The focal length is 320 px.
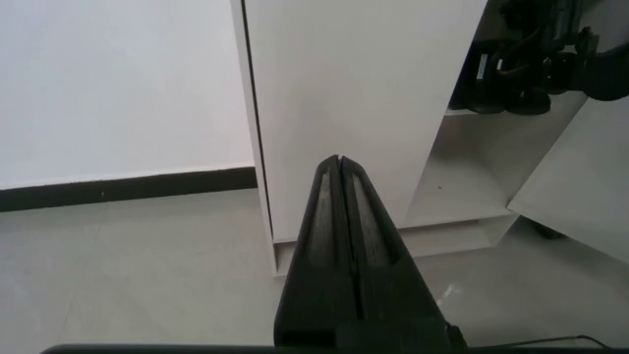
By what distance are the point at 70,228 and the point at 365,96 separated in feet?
2.050

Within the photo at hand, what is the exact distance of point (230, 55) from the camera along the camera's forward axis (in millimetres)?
500

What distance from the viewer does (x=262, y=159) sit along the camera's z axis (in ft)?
1.185

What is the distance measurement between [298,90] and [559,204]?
0.439 m

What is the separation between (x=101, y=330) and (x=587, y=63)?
0.736 metres

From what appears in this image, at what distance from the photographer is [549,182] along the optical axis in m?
0.478

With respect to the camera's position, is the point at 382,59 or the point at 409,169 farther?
the point at 409,169

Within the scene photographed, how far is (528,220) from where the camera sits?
0.673 m

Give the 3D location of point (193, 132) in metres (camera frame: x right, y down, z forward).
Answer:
(-0.221, -0.091, 0.585)

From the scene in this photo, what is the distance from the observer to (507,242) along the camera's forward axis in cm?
63.8

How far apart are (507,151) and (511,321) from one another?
29.3 centimetres

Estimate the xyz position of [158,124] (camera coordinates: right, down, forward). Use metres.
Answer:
(-0.274, -0.101, 0.563)

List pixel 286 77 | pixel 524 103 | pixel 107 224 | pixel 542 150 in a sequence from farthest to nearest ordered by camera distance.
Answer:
pixel 107 224 > pixel 542 150 > pixel 524 103 > pixel 286 77

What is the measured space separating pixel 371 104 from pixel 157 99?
0.383 metres

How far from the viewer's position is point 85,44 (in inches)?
18.18

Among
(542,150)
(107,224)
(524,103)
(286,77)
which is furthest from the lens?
(107,224)

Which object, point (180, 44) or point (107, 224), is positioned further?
point (107, 224)

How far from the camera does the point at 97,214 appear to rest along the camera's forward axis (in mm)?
633

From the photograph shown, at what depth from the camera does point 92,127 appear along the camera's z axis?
0.548 meters

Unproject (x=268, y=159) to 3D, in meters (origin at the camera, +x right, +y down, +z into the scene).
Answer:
(-0.050, -0.025, 0.360)

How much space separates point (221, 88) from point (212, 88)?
0.015 meters

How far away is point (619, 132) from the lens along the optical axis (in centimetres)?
38.3

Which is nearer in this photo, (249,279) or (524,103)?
(524,103)
